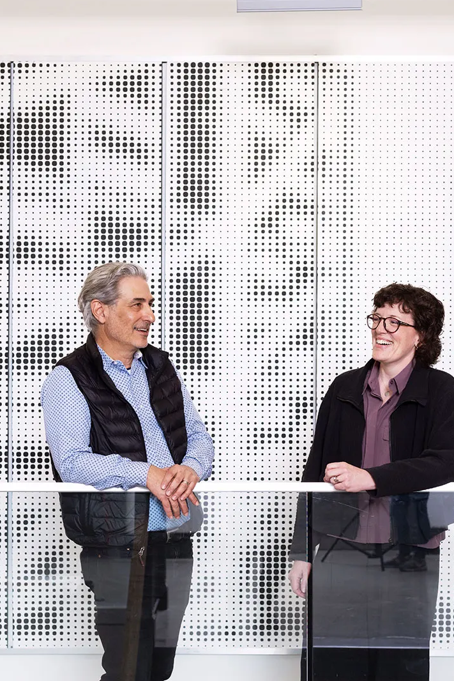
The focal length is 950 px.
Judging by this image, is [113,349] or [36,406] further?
[36,406]

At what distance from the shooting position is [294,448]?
443cm

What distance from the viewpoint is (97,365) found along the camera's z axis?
10.4 feet

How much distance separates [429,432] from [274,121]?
198 centimetres

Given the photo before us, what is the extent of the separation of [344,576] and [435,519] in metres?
0.34

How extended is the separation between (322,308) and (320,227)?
0.37m

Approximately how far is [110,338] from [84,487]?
23.2 inches

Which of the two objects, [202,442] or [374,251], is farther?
[374,251]

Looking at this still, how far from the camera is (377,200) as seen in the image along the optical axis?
4.43m

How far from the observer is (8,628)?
116 inches

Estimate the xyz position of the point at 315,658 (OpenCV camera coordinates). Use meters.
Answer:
(0.28, 1.01, 2.97)

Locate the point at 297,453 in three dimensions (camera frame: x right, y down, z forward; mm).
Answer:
(329, 532, 4432)

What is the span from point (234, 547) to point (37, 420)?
1.80 metres

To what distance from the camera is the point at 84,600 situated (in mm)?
2955

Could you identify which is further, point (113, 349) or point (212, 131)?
point (212, 131)

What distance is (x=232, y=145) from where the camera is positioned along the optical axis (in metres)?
4.49

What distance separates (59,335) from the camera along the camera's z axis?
4.49 metres

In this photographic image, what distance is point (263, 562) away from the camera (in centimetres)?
291

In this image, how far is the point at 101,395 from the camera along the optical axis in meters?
3.14

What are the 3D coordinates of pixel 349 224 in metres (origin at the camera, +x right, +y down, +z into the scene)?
(0.57, -0.54, 4.43)

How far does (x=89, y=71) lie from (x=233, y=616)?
2.70 meters
